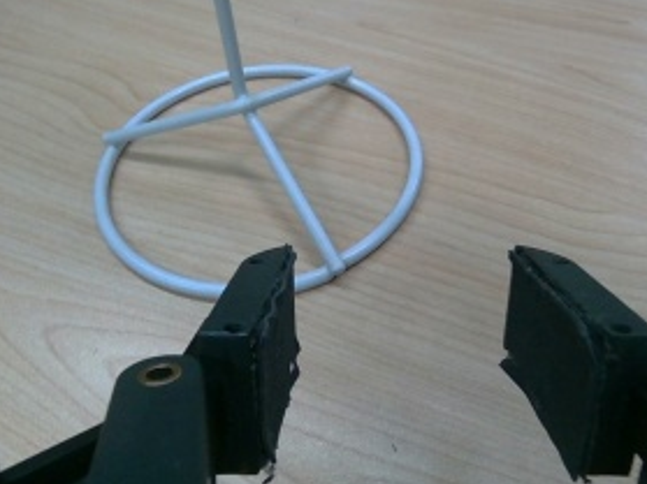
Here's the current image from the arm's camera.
**Question:** distance from camera to point [288, 360]? Round it. Reply in plain English.
**Answer:** The depth is 4 inches.

**Question:** Give an estimate of the distance between point [353, 316] and point [580, 228]. Round it. Reply in plain English.
**Answer:** Close to 4 inches.

**Question:** Out of point [580, 228] and point [599, 47], which is closer in? Reply in plain English.
**Answer:** Point [580, 228] is in front.

**Question:** Estimate depth: point [56, 415]. Round it. Reply in plain English.
**Answer:** Approximately 6 inches.

**Question:** Which is closest to the camera between point [142, 411] and point [353, 316]? Reply in plain English.
**Answer:** The nearer one is point [142, 411].

**Question:** How far does point [98, 5] lie from the point of view of this shot? Round it. Reply in plain English.
**Answer:** 12 inches from the camera.

